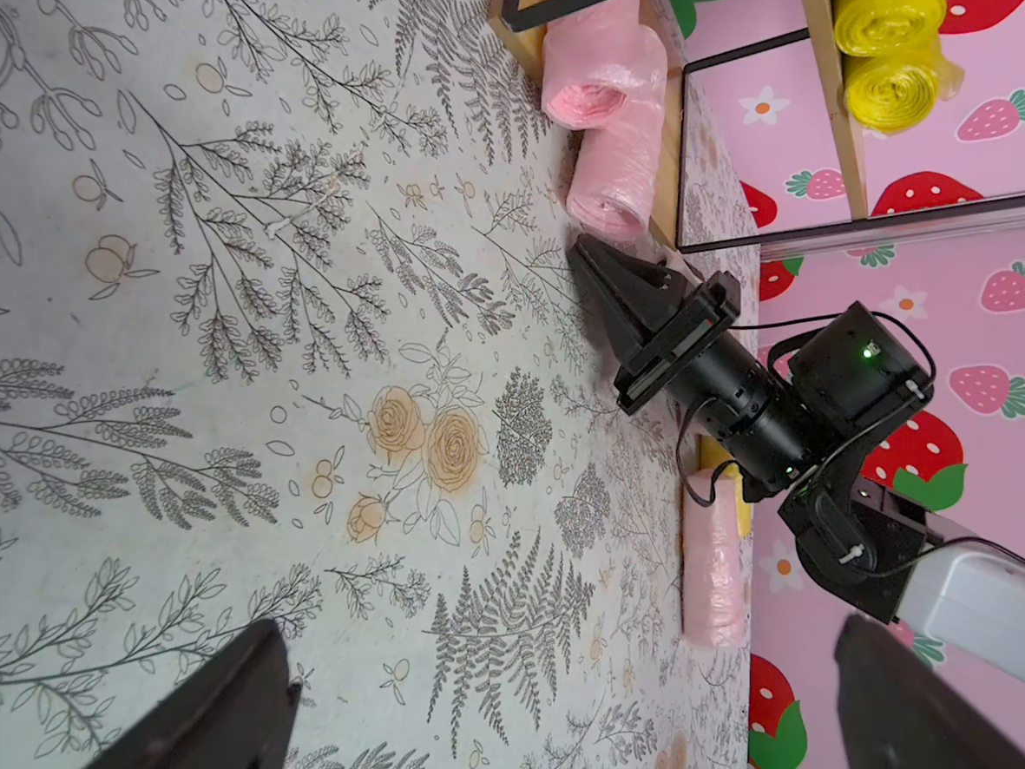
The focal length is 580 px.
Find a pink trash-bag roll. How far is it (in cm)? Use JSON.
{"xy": [608, 200], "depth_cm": 38.8}
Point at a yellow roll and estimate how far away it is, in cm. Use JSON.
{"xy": [892, 13], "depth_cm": 30.3}
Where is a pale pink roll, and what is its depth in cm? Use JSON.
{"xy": [712, 574], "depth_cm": 50.3}
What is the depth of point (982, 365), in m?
0.761
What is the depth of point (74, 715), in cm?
15.1
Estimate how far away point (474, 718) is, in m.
0.279
